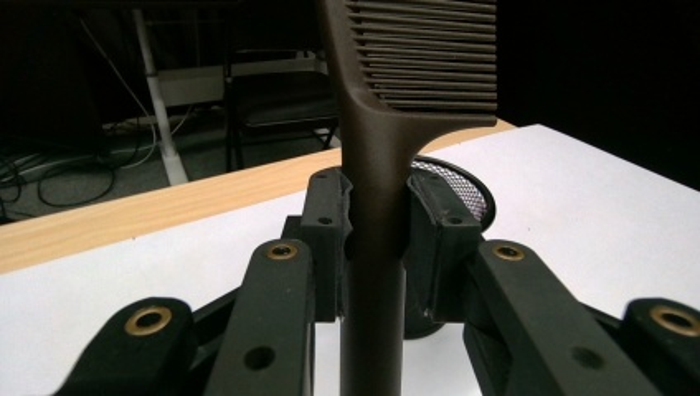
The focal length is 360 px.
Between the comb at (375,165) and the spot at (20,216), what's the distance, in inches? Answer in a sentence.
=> The Euclidean distance from the comb at (375,165) to the spot at (20,216) measures 64.9 inches.
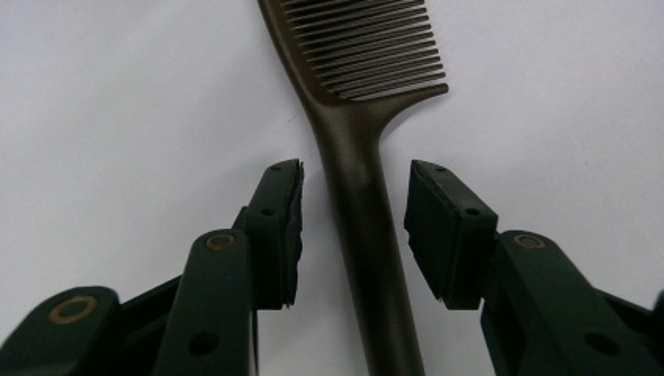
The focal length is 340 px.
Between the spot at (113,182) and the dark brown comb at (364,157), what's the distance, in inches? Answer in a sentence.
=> The Euclidean distance from the spot at (113,182) to the dark brown comb at (364,157) measures 3.6 inches.
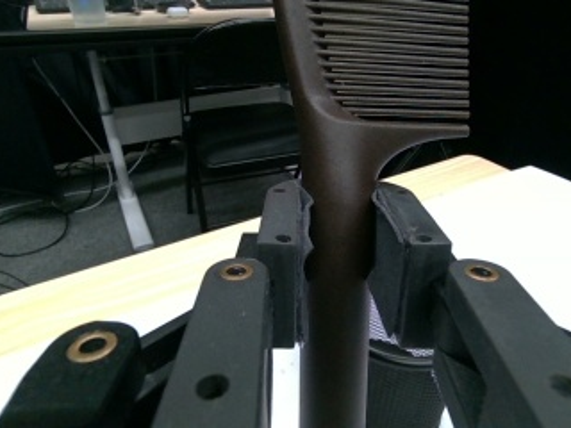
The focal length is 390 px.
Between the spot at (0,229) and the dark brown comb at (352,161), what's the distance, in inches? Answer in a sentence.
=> The Euclidean distance from the spot at (0,229) to the dark brown comb at (352,161) measures 70.7 inches.
